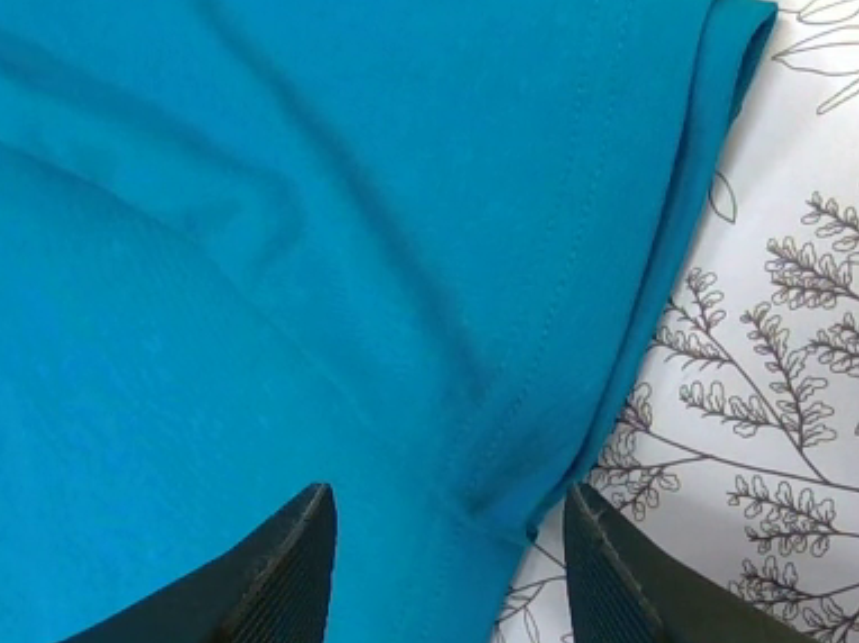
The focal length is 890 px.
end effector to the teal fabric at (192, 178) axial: 3.5in
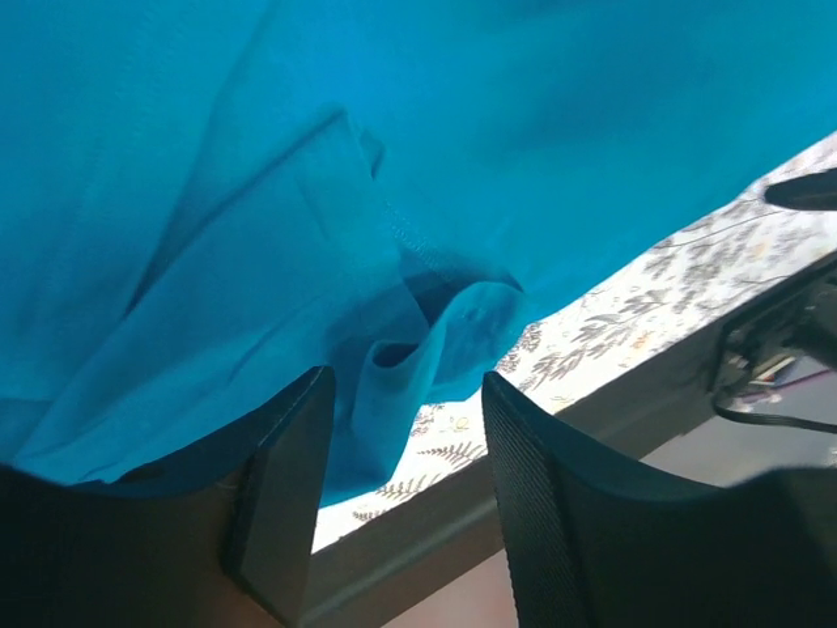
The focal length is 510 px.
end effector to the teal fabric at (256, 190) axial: 1.7in
